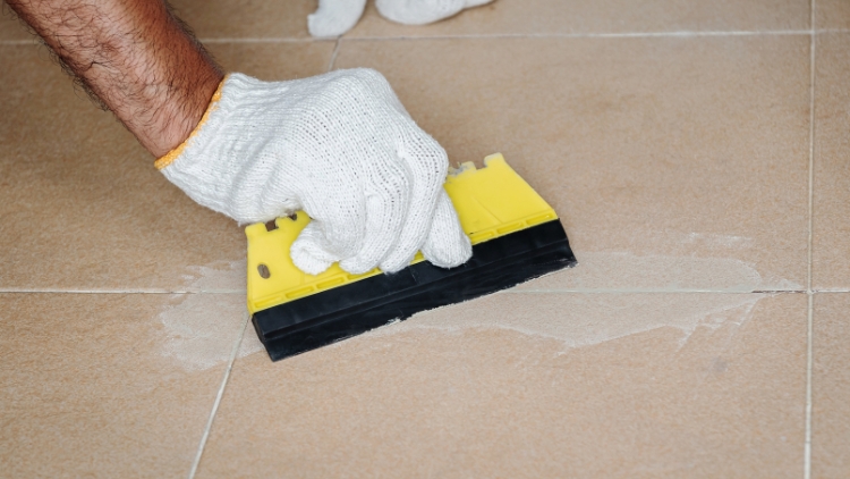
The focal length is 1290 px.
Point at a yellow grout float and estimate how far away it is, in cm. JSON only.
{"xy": [413, 288], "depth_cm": 84.3}
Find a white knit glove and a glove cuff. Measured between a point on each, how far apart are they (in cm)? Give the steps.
White knit glove: at (324, 169), depth ≈ 80.0 cm
Glove cuff: at (194, 132), depth ≈ 83.7 cm
Difference in the image plane ≈ 9.1 cm
Depth difference = 83.7 - 80.0 = 3.7 cm
Distance = sqrt(difference in the image plane^2 + depth difference^2) = sqrt(9.1^2 + 3.7^2) = 9.8 cm
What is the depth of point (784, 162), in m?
0.92
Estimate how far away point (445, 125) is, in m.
0.99
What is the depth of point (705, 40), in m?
1.04
